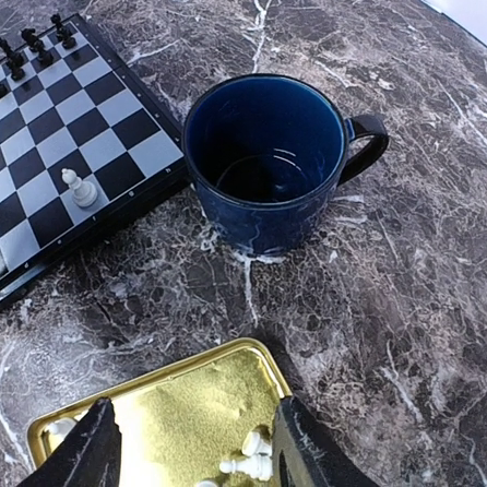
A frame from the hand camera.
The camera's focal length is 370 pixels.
- What forward distance along the approach axis separates the fingertips from the chessboard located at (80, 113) (cm)?
- Ignoring sideways offset, the chessboard is ahead of the fingertips along the gripper's axis by 26.0 cm.
- The dark blue mug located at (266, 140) relative to the end effector axis, up/down, as seen from the wrist camera (cm)?
- The end-effector-frame vertical offset from the gripper line to the dark blue mug comes out to 3.2 cm up.
- Along the gripper's pointing direction, how far is the fingertip plane from the gold tray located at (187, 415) (cm)?
- For the fingertips to be even with the gold tray, the arm must advance 8.0 cm.
- In its own camera frame, must the tool tip rise or drop to point straight at the chessboard?
- To face the chessboard head-on, the arm should shift in its camera frame up.
- The dark blue mug - right of the hand or not?
- Yep.
- Compute the distance from the fingertips to the white pawn located at (85, 192). Measure in cm.
- The white pawn located at (85, 192) sits 20.2 cm from the gripper's fingertips.
